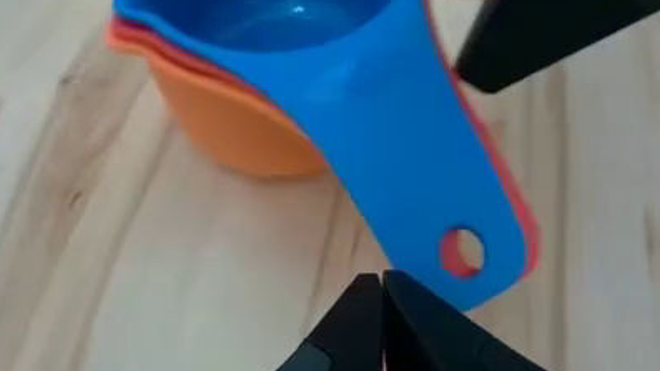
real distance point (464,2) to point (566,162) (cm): 8.1
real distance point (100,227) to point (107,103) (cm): 5.1
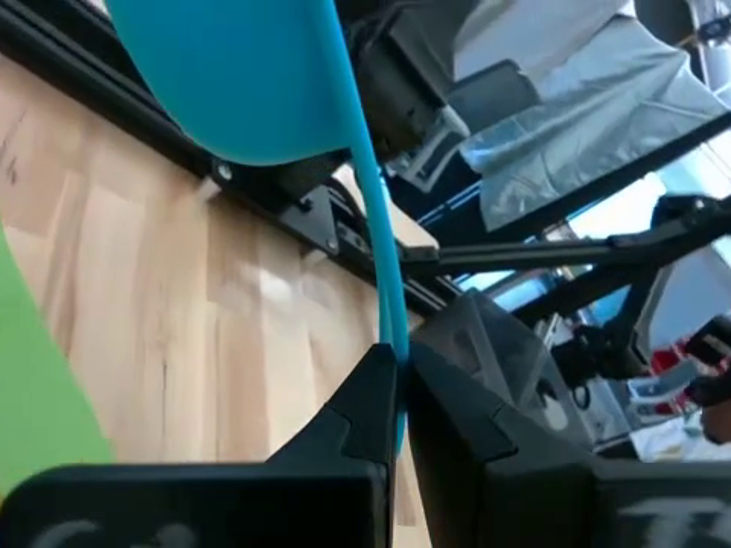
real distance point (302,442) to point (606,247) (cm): 54.1
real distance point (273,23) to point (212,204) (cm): 26.6
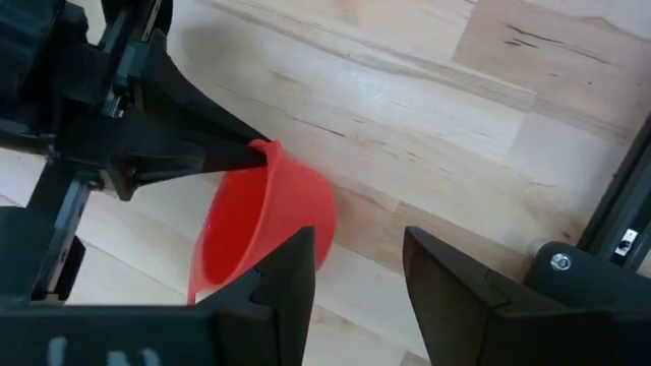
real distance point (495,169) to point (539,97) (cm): 4.7
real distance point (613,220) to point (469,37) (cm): 12.9
